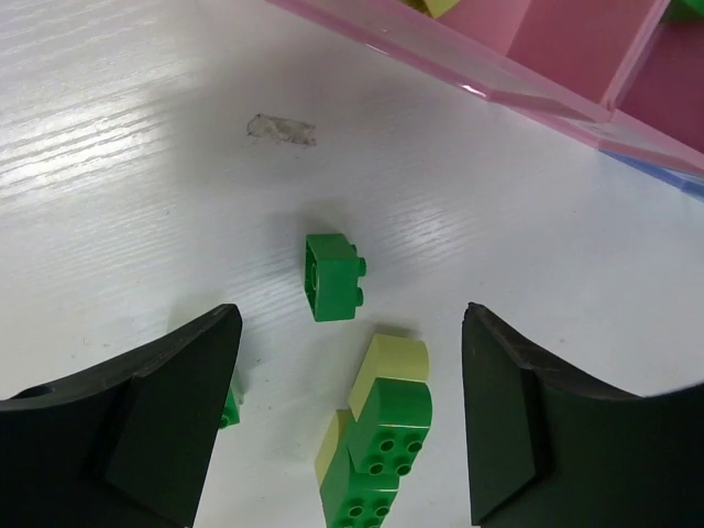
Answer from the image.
closer one? the surface at 163,312 / the surface at 103,55
The surface at 103,55
Is it the surface at 79,36 or the surface at 378,328 that's farther from the camera?
The surface at 378,328
distance from camera to the surface at 552,25? Round it. Don't use digits.
Eighteen centimetres
Camera distance of the surface at 664,348? Round it. Don't use digits.
Thirty-two centimetres
What depth does the camera see the surface at 121,276 at? Round it. Don't use digits.
Twenty centimetres
